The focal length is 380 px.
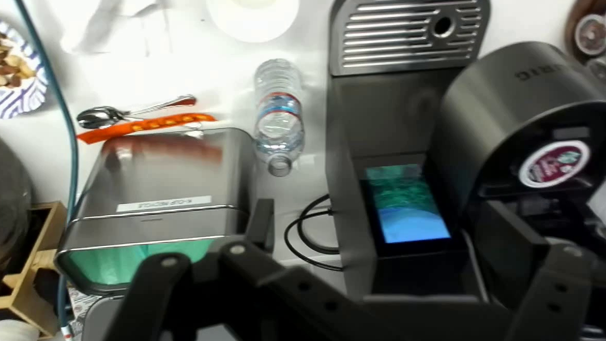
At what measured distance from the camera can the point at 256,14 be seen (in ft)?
1.32

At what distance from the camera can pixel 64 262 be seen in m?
0.48

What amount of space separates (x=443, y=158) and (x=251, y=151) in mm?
316

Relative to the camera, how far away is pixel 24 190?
0.61m

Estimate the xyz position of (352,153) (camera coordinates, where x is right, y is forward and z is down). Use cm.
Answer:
(5.2, 40.1, -1.8)

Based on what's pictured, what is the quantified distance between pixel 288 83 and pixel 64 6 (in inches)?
11.14

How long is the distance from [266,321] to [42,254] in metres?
0.66

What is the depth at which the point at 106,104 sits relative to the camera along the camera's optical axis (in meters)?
0.56

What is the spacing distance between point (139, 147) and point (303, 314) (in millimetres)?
549

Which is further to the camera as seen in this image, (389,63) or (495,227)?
(389,63)

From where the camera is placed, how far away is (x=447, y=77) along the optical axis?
1.628 feet

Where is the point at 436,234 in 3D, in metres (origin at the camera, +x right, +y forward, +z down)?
(0.115, 0.326, 0.055)

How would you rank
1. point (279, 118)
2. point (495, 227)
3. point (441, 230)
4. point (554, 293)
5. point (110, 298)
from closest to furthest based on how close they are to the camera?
point (554, 293), point (495, 227), point (441, 230), point (279, 118), point (110, 298)

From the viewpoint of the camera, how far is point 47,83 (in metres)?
0.49

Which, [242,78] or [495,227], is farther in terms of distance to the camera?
[242,78]

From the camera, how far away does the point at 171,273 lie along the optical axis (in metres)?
0.10

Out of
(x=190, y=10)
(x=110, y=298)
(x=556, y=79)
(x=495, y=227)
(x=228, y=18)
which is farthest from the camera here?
(x=110, y=298)

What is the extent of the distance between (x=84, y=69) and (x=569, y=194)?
0.58 m

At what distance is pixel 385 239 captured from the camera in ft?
1.06

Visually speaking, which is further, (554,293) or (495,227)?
(495,227)

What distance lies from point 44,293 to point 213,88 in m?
0.43

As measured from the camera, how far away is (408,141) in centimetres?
41.3

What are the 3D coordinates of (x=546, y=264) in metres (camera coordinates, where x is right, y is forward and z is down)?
(0.068, 0.106, 0.026)
